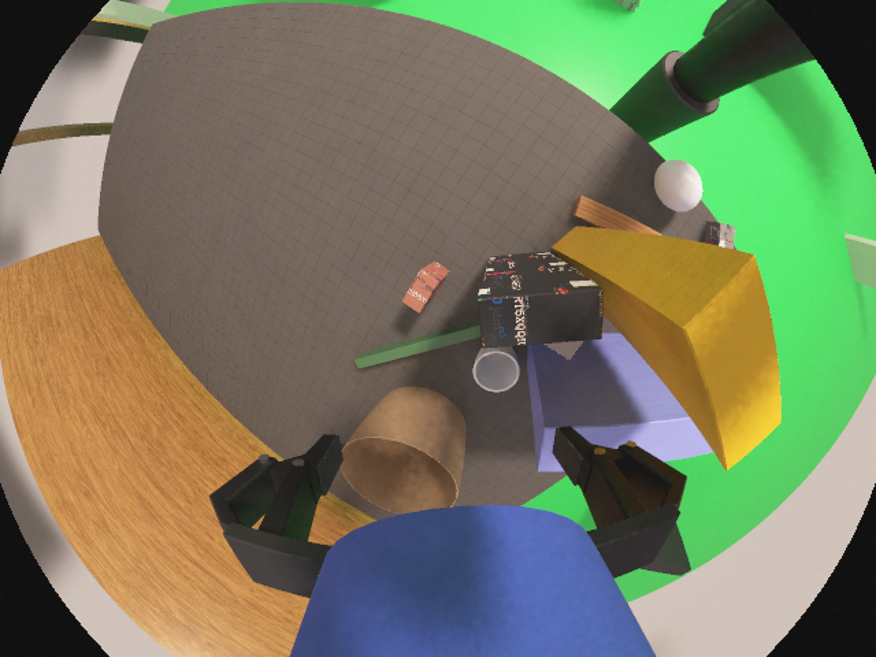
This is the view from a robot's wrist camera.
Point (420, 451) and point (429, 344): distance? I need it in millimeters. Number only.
196
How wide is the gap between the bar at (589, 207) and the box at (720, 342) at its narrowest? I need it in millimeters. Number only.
9
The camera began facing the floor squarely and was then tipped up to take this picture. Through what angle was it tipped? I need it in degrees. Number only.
24
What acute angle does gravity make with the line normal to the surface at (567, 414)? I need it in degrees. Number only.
90
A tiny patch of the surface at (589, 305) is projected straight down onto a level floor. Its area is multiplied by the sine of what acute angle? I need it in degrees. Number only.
90
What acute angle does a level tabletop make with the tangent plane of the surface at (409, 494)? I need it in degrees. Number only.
88
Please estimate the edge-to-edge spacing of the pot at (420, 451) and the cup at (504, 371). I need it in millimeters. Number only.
69
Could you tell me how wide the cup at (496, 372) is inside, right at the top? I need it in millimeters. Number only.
44
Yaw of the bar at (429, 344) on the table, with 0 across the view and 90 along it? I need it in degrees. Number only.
21
